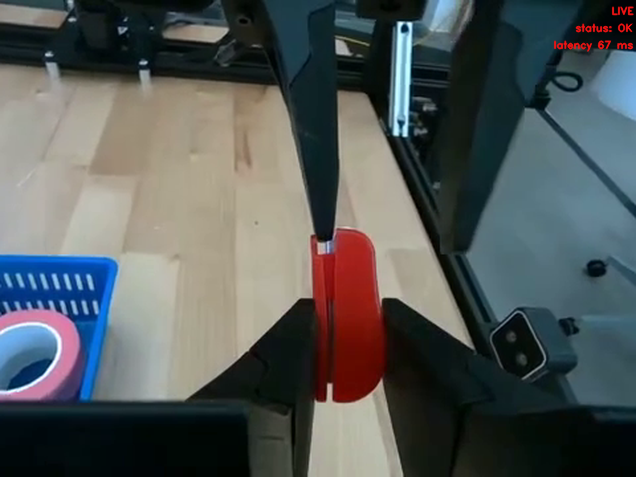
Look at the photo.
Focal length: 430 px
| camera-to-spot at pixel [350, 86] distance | 62 centimeters |
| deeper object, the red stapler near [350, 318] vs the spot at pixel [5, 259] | The spot at pixel [5, 259] |
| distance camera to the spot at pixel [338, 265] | 10 centimeters |
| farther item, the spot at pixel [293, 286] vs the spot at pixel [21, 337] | The spot at pixel [293, 286] |
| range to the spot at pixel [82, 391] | 22 centimeters |
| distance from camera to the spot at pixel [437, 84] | 64 centimeters |
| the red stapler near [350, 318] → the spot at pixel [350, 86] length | 57 centimeters |
